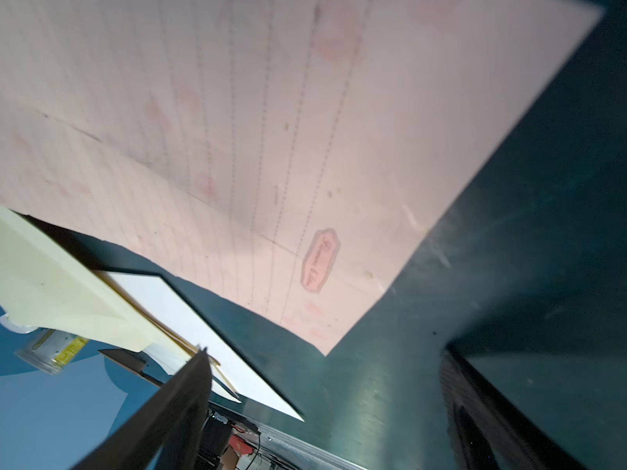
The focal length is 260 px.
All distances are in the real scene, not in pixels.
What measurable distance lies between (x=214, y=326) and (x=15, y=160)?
13.3 cm

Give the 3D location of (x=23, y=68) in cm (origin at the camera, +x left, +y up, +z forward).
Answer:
(8.7, 4.7, 7.9)

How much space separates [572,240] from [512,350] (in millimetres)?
44

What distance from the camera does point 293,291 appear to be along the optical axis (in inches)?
4.25

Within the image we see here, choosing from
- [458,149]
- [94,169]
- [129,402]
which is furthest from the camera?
[129,402]

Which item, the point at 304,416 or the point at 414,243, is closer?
the point at 414,243

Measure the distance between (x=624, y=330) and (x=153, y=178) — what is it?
13.5 centimetres

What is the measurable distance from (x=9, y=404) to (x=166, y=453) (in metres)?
0.847

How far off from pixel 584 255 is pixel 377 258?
0.140 feet

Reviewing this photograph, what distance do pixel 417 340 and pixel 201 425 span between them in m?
0.082

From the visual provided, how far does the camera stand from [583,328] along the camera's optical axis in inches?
2.51

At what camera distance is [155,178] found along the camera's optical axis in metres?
0.091

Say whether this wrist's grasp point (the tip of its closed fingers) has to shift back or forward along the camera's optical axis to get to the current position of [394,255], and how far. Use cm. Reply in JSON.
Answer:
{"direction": "back", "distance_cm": 2.6}

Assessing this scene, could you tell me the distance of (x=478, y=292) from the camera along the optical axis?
69 mm

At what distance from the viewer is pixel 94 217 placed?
0.136 m

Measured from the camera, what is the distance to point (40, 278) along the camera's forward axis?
0.238 m

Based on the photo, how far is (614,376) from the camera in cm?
7.1

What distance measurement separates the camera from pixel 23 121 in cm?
10.0

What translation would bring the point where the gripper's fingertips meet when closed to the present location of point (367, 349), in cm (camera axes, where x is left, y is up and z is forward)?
(-2.1, -0.1, 1.9)

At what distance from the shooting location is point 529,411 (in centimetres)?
10.0

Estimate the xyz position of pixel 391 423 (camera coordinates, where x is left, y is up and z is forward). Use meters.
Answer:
(-0.051, -0.115, 0.178)

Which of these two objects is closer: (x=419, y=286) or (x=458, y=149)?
(x=458, y=149)

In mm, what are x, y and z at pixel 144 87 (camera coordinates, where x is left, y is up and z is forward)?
(43, 35, 66)

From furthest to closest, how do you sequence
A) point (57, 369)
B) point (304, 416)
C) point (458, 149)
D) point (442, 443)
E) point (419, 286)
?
point (57, 369), point (304, 416), point (442, 443), point (419, 286), point (458, 149)

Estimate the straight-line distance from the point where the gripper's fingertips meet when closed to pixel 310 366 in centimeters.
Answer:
7.3

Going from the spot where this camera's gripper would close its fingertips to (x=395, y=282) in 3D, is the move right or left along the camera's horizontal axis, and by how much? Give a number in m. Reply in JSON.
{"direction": "right", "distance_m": 0.022}

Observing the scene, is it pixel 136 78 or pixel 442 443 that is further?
pixel 442 443
